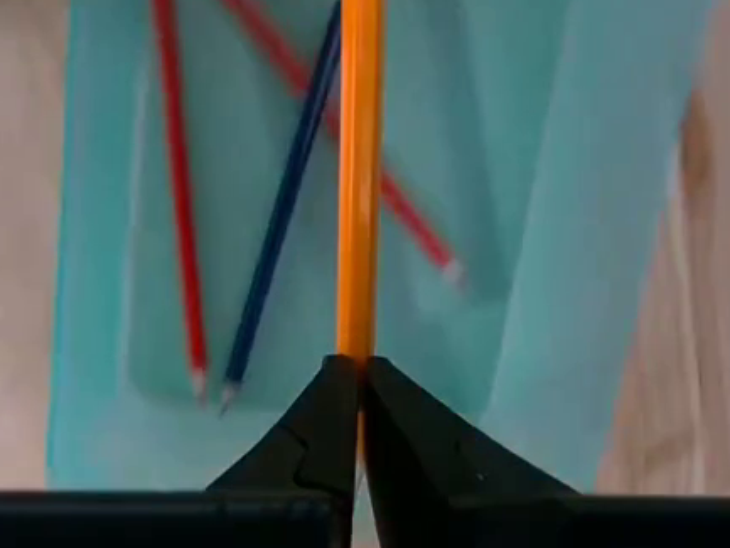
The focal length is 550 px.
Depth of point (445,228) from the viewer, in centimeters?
Estimated at 24.4 centimeters.
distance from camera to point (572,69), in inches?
I'd estimate 9.5 inches.
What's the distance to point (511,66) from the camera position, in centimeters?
About 23.6 centimeters from the camera.
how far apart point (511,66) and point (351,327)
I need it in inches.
Best guess: 7.1 inches.
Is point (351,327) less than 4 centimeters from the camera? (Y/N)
N.
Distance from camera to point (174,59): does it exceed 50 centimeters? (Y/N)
N.
